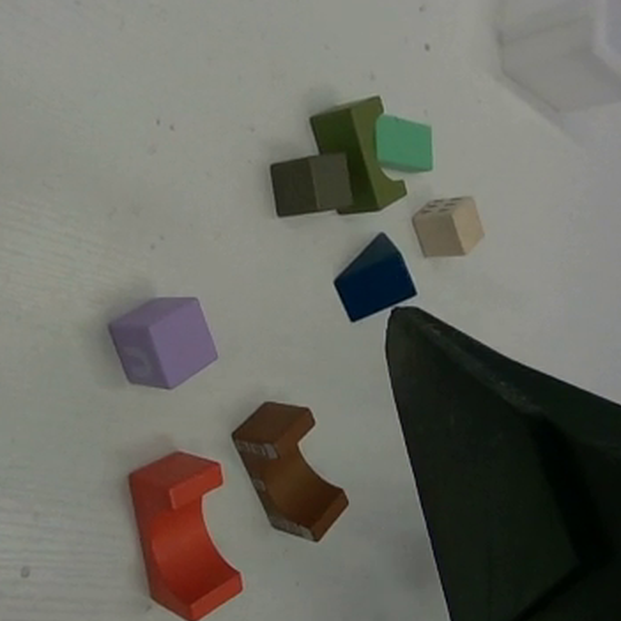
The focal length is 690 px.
If you cropped inward from the left edge of this photo, which would be cut off first, the green block seen at [344, 128] or the red-orange block seen at [193, 579]?
Answer: the red-orange block
Is pulling the brown block seen at [299, 499] to the left in the photo a way to move it away from the red-orange block seen at [193, 579]?
Answer: no
To grab the brown block seen at [299, 499], should the gripper head right or left in the camera's view?
Answer: right
Tap the beige block seen at [450, 229] on its side farthest from the green block seen at [344, 128]. Does it scoot left or right as the camera sees it?
Answer: left
